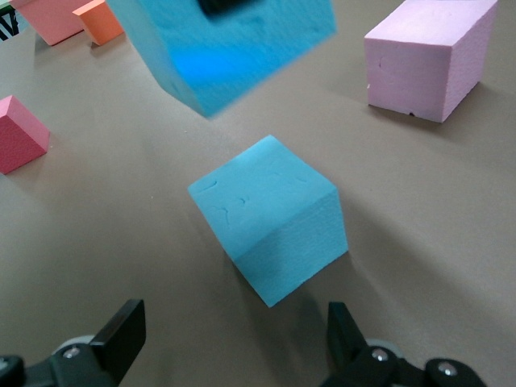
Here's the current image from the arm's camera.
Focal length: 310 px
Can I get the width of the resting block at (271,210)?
6.0 centimeters.
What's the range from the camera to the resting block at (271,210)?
15.1 centimeters.
